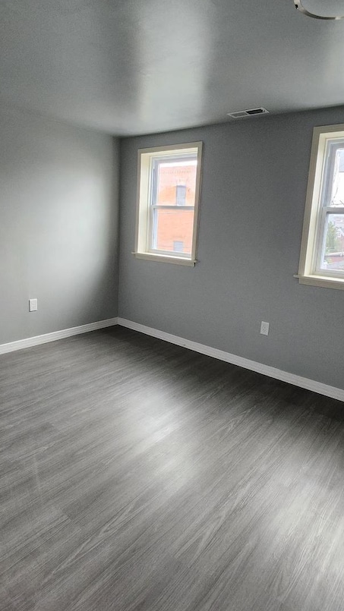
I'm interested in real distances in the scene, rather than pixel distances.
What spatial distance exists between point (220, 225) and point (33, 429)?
2.49 meters

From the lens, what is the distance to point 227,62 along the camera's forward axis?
219 centimetres

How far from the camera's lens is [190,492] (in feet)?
6.81

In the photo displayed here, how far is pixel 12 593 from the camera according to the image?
1513mm

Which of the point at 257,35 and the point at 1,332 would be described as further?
the point at 1,332

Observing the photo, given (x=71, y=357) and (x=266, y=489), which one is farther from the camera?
(x=71, y=357)

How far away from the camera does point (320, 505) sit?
79.3 inches

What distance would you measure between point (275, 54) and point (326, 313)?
202cm

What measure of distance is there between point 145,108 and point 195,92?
0.64m

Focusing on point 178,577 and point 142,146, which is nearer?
point 178,577

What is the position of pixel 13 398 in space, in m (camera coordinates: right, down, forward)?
(-1.25, 0.72, 3.03)

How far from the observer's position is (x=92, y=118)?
12.0 ft

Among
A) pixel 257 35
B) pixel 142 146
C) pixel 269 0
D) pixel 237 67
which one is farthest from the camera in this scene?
pixel 142 146

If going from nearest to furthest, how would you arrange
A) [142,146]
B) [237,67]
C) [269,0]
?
1. [269,0]
2. [237,67]
3. [142,146]

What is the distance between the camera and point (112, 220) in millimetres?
4697

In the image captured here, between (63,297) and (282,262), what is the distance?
8.17 feet

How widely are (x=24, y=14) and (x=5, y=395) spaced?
2551 mm

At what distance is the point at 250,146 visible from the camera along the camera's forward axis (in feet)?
11.3

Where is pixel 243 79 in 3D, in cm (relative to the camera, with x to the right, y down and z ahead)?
(48, -153, 245)

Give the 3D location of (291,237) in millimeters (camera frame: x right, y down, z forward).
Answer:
(1072, -611, 3310)

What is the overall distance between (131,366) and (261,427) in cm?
146

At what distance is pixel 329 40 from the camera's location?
1.83 meters

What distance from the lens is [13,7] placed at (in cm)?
171
